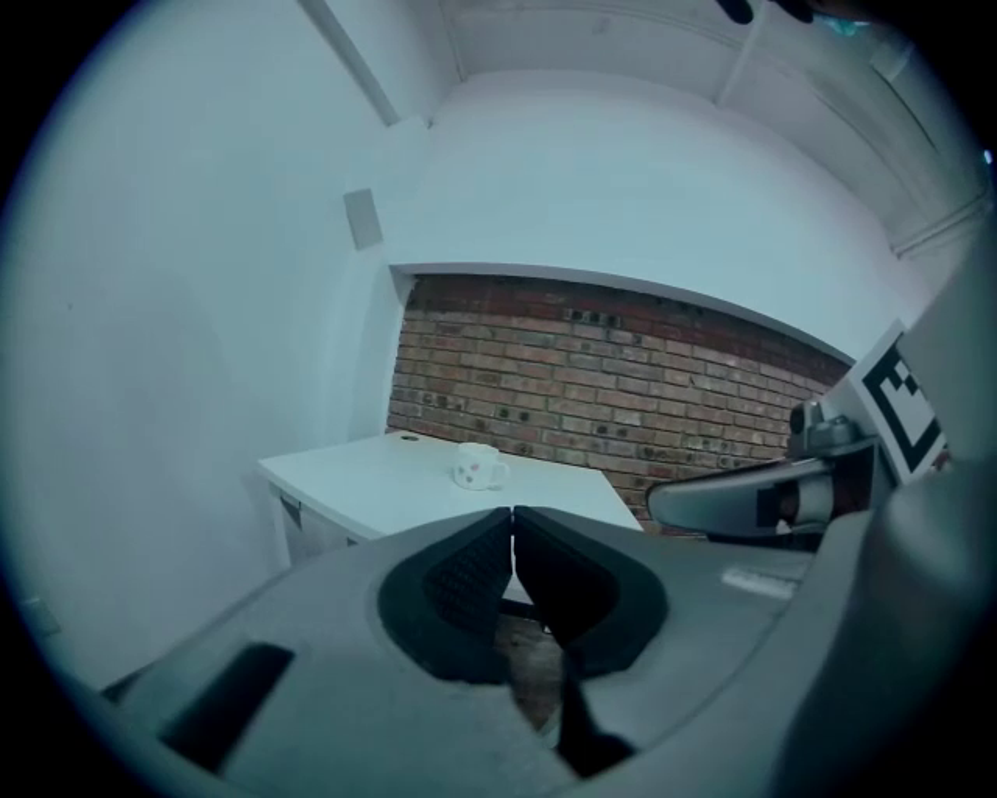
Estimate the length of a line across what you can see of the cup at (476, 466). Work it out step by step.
True size ≈ 12.9 cm
Edges: (450, 466), (508, 466)
Size in the image = 508 - 450 = 58 px
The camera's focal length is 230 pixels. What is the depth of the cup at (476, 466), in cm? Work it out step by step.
Depth = focal length × true size / size in the image = 230 × 12.9 / 58 = 51.2 cm
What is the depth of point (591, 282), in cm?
77.3
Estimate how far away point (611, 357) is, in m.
0.809
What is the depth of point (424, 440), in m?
0.852
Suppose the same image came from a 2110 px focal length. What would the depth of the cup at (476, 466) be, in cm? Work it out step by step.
Depth = focal length × true size / size in the image = 2110 × 12.9 / 58 = 469.3 cm
